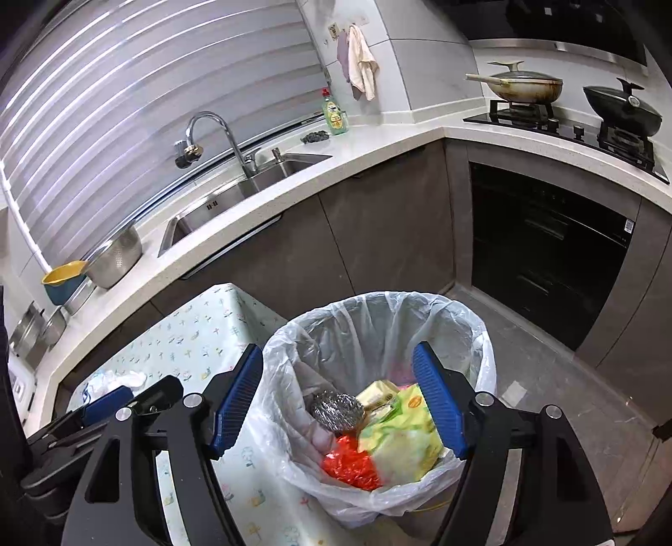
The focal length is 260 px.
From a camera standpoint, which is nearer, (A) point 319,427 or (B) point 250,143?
(A) point 319,427

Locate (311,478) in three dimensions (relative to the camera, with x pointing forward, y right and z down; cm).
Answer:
(17.7, -2.3, 16.8)

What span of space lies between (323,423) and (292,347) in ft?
0.376

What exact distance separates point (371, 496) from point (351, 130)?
119.7 cm

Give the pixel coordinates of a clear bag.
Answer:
(420, 307)

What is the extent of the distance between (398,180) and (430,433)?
70.0 cm

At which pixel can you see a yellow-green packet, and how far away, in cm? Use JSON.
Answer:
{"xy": [403, 437], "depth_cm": 24.2}

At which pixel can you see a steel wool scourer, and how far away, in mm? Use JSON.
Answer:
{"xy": [338, 410], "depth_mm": 314}

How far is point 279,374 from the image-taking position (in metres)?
0.266

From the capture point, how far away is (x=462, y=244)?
100.0cm

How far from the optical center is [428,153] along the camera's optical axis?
747 millimetres

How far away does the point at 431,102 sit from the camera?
2.619 ft

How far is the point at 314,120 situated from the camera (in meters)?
1.089

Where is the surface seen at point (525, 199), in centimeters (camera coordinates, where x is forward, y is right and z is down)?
(62.2, 57.7, -25.6)

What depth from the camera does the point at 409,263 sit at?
0.938m

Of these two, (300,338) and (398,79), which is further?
(398,79)

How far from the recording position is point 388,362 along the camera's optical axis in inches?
15.77

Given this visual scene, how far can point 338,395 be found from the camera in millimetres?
338

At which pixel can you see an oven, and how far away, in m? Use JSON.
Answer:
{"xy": [546, 248], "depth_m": 0.640}

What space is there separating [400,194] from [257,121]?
742 mm

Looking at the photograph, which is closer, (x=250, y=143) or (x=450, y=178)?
(x=450, y=178)
